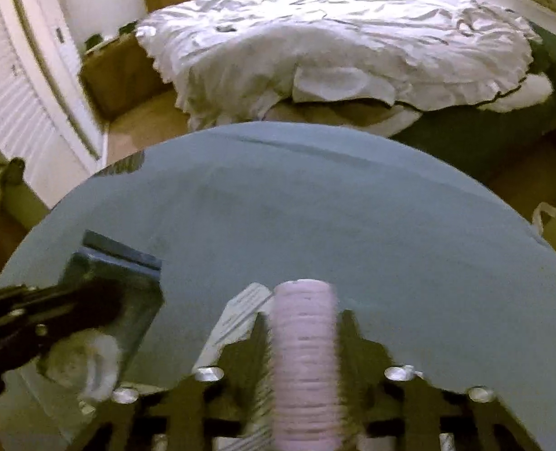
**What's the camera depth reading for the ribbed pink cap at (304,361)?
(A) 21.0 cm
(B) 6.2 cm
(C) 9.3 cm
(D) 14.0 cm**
C

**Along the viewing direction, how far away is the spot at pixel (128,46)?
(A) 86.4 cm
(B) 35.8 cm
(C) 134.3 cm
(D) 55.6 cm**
C

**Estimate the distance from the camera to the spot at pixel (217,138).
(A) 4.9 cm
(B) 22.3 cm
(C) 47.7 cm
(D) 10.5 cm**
B

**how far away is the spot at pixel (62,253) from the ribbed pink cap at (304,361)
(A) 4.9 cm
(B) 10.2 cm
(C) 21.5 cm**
C

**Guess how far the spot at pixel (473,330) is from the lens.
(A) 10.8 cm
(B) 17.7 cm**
A

